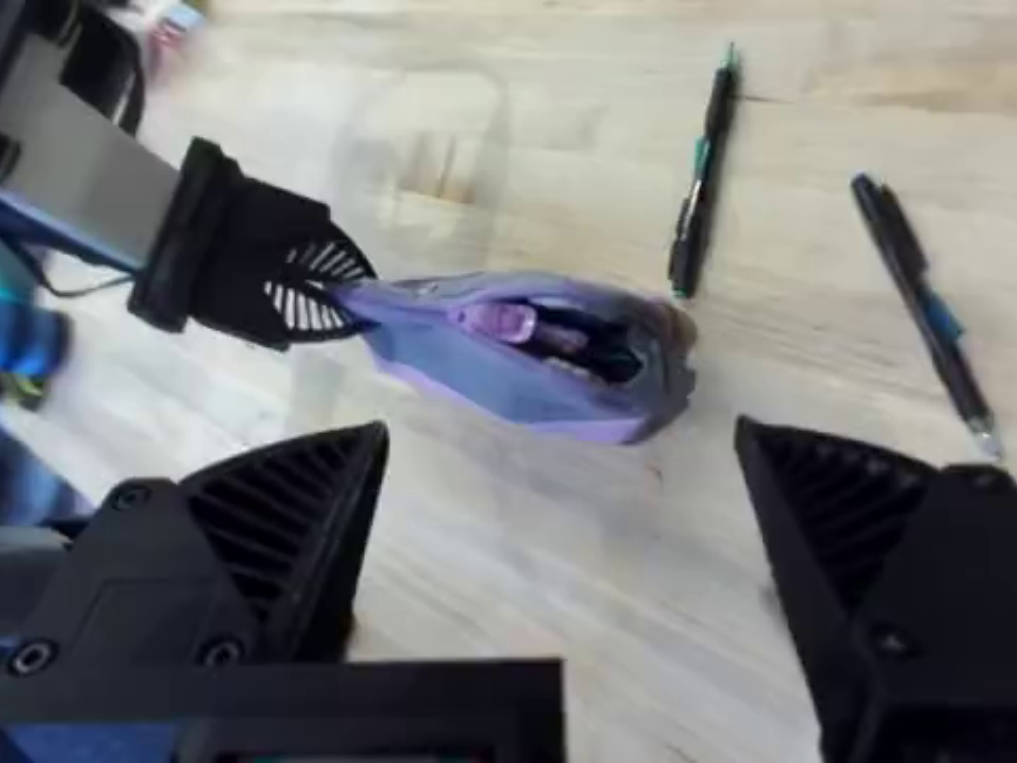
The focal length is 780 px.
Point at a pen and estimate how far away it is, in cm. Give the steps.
Pixel: (884, 215)
Endpoints: (864, 174), (1001, 459)
Size in the image = sqrt((1001 - 864)**2 + (459 - 174)**2) = 316 px
Real size ~ 14.5 cm
Depth = focal length * real size / size in the image = 780 * 14.5 / 316 = 35.8 cm
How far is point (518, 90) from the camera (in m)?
0.527
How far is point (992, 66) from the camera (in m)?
0.359
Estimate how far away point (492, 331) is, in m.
0.369
